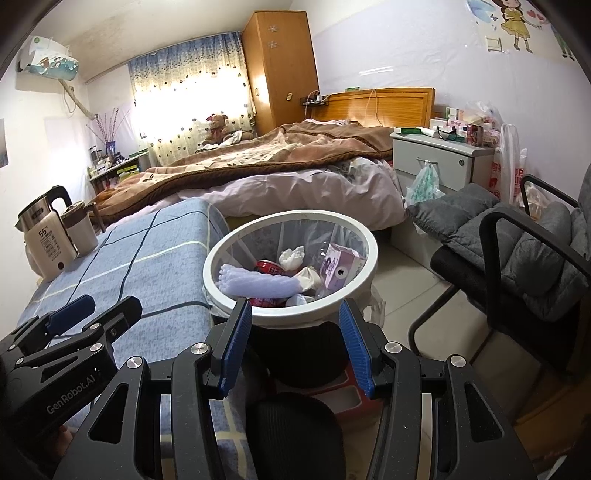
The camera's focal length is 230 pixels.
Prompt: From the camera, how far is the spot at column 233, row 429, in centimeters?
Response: 13.9 cm.

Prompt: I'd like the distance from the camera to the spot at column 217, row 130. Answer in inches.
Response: 93.7 in.

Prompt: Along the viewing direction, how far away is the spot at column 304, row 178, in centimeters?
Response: 79.1 cm.

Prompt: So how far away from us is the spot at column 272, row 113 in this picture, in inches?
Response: 76.5 in.

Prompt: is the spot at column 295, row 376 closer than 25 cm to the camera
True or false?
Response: False.

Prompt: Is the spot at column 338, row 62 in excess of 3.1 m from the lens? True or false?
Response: False.

